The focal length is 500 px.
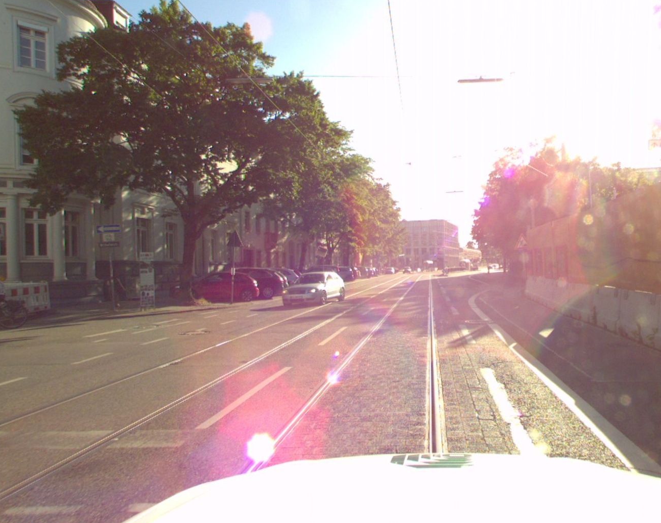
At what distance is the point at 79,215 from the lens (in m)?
24.5

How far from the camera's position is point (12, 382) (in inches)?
313

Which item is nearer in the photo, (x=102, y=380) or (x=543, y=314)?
(x=102, y=380)

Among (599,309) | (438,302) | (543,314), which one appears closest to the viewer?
(599,309)

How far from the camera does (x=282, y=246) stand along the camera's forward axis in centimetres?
5241

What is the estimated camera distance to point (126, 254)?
27.1 meters

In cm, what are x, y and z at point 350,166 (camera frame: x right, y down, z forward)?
(187, -707, 3793)

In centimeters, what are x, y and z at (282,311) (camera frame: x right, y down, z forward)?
(-145, 172, 1785)

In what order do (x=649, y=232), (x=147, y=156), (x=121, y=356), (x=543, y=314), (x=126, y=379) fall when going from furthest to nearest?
(x=147, y=156)
(x=543, y=314)
(x=121, y=356)
(x=649, y=232)
(x=126, y=379)

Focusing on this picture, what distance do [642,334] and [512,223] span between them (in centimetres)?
3737

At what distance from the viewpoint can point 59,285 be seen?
2308 cm

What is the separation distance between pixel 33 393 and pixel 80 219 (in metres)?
19.0

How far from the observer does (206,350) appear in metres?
9.86

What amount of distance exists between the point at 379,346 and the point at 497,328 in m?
3.42

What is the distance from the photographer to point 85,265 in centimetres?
2448

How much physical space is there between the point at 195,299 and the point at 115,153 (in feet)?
24.8

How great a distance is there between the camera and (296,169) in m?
23.7

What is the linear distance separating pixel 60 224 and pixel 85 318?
6.62 meters

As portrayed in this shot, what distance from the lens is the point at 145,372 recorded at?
26.5ft

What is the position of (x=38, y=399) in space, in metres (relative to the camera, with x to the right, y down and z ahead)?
(-3.39, 1.64, 6.75)

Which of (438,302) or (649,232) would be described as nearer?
(649,232)

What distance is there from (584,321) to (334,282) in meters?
12.6

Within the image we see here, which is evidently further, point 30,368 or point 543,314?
point 543,314
